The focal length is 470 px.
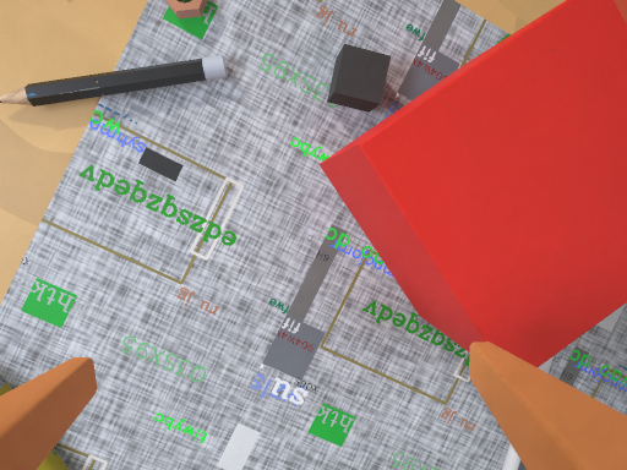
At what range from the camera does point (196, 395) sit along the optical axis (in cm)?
25.0

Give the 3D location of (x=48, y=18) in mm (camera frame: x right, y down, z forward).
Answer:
(-128, -105, 226)

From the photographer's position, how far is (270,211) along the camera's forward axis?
9.69 inches

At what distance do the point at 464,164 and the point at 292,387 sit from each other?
0.16m

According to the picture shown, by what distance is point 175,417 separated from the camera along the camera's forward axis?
0.818ft

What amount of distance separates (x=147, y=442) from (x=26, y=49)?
0.21 m

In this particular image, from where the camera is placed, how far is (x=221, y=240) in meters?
0.24

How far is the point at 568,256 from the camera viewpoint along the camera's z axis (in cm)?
16.2

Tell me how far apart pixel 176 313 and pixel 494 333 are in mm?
158

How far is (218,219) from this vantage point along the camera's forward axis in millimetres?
243

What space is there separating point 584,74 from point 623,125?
0.075 ft

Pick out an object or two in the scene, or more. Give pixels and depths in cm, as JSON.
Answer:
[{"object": "box", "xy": [507, 186], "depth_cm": 15.8}, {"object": "pencil", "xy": [118, 82], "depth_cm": 22.2}, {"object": "cube", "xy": [359, 78], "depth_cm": 22.3}]

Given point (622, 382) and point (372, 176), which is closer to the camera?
point (372, 176)

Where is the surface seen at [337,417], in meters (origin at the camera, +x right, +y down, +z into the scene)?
(0.013, 0.102, 0.260)

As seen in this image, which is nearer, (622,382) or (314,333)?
(314,333)

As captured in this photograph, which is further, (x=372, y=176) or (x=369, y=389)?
(x=369, y=389)

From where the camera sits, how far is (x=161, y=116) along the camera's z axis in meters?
0.24

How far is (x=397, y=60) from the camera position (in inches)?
9.75
